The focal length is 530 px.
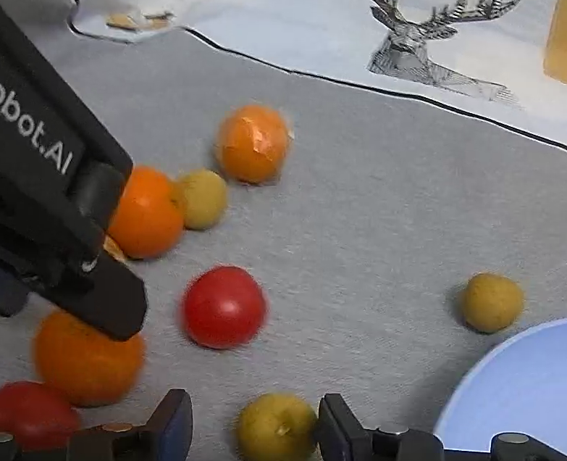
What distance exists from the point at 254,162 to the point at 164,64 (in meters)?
0.145

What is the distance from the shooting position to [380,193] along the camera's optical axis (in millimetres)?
291

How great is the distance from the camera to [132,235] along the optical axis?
0.707 feet

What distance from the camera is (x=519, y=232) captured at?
0.280m

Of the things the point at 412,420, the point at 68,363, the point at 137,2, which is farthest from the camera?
the point at 137,2

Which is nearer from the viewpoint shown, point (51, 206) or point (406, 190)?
point (51, 206)

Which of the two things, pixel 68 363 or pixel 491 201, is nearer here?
pixel 68 363

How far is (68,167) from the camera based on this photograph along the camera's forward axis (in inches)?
3.14

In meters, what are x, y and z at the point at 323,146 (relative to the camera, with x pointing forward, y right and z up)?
(0.318, 0.024, 0.050)

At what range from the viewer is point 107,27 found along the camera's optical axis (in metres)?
0.426

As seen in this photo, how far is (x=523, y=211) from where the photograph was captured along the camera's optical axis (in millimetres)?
294

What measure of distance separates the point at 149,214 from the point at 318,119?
0.158 meters

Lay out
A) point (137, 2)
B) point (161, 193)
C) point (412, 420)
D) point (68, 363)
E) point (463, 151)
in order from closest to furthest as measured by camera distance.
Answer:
point (68, 363)
point (412, 420)
point (161, 193)
point (463, 151)
point (137, 2)

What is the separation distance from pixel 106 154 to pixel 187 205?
156 millimetres

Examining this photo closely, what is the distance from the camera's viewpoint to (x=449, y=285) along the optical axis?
0.246 metres

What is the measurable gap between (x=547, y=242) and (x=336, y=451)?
0.222 metres

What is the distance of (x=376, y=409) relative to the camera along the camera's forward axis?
19.2 cm

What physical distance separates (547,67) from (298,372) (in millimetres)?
393

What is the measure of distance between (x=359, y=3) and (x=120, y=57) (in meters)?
0.235

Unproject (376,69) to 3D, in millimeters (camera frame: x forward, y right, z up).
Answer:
(410, 74, 127)

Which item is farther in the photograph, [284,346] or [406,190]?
[406,190]

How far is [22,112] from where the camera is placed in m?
0.068

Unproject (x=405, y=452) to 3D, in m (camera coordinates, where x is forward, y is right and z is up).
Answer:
(0.086, 0.021, -0.038)
